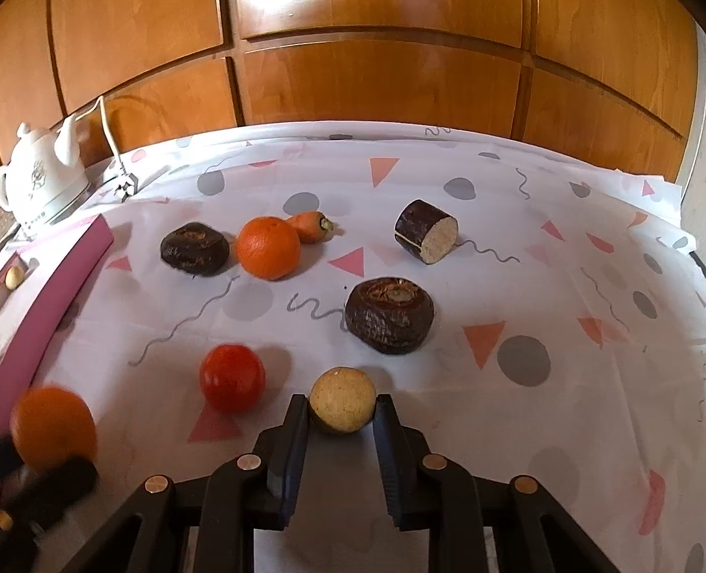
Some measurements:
(1) Of the spot at pixel x=518, y=439 and the spot at pixel x=403, y=299, is the latter farther from the camera? Write 1 for yes and 0 for no.
Solution: 1
(2) distance from camera to the spot at pixel x=449, y=284?
Solution: about 7in
(3) Give me the depth of the spot at pixel x=349, y=350.
Solution: about 6in
(4) Let me know the depth of the spot at pixel x=516, y=196.
Solution: about 10in
